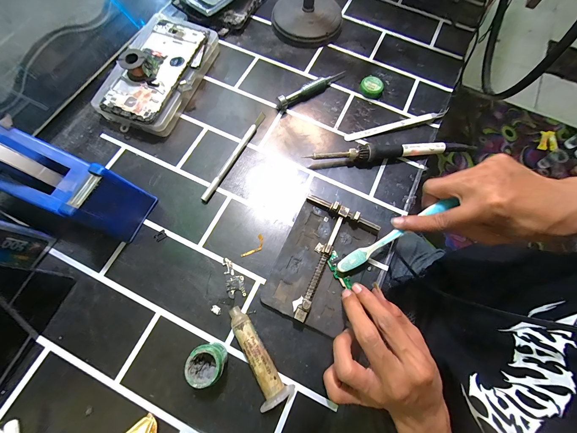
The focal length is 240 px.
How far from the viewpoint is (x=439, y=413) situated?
231 mm

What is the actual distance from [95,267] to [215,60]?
12.46 inches

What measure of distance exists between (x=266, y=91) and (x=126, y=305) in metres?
0.308

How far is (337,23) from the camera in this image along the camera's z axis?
370 mm

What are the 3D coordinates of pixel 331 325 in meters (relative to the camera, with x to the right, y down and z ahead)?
(0.042, 0.107, 0.238)

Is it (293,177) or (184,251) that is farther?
(293,177)

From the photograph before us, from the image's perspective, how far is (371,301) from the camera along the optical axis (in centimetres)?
23.1

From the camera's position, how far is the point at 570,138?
48.90 inches

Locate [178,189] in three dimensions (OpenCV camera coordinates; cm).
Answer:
(-13.1, -3.3, 29.2)

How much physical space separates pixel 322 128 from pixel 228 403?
12.61 inches

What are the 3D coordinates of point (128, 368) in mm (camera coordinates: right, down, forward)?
(-149, 142, 228)

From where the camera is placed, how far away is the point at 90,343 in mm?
235

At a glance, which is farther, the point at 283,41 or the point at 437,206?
the point at 283,41

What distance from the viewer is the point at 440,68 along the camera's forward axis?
38.9 centimetres

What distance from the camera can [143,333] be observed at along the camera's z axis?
237mm

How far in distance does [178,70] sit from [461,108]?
1.506 meters

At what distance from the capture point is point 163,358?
0.760ft

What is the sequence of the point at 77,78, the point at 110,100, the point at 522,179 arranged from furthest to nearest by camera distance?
the point at 77,78 > the point at 110,100 > the point at 522,179

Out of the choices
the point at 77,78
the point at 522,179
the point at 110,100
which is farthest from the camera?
the point at 77,78

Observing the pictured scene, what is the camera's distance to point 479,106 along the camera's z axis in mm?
1284

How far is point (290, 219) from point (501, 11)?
3.107 feet

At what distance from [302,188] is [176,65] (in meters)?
0.223

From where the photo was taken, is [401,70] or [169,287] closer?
[169,287]
